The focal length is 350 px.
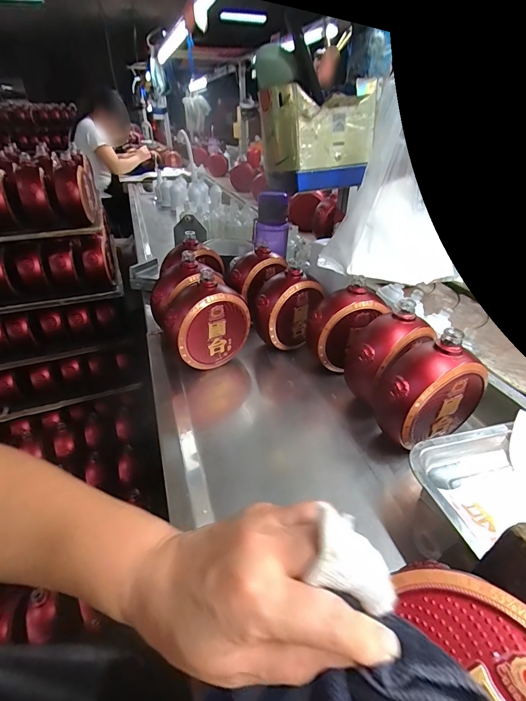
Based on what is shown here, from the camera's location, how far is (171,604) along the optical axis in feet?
0.56

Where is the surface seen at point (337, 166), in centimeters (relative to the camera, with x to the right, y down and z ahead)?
(11.6, -28.5, 53.7)

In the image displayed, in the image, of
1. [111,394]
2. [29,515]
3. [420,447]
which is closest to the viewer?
[29,515]

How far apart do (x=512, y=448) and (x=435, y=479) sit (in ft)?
0.36

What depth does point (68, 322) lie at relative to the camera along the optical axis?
1.03 m

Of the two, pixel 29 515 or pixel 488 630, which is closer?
pixel 488 630

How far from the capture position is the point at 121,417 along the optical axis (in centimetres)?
107.0

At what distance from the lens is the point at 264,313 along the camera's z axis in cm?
64.4

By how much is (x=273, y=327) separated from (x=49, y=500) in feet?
1.36

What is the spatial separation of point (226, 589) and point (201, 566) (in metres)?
0.02

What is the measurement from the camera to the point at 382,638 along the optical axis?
16.9 cm

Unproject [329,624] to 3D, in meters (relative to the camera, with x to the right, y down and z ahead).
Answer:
(0.029, 0.121, 0.153)

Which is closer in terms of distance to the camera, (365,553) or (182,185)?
(365,553)

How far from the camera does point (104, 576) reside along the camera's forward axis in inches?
7.69

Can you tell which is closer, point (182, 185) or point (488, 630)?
point (488, 630)

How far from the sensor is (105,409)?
3.823ft

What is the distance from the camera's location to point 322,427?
1.592 feet

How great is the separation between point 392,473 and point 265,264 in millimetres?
428

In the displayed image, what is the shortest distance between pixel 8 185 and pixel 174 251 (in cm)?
47.3

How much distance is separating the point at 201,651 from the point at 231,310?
0.43 metres

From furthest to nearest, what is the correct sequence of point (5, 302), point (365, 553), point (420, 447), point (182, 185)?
point (182, 185) → point (5, 302) → point (420, 447) → point (365, 553)

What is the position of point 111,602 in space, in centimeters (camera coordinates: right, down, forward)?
(-8.5, 14.1, 19.5)

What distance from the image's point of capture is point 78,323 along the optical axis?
3.474 ft
